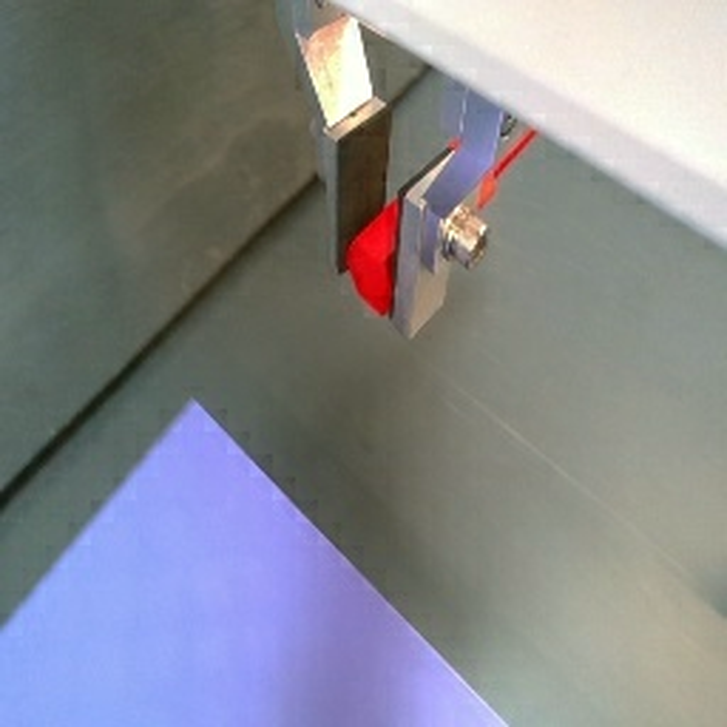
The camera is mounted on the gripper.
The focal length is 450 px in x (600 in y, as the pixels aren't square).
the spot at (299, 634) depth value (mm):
120
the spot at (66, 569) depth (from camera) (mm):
126
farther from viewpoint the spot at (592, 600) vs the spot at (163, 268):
spot at (163, 268)
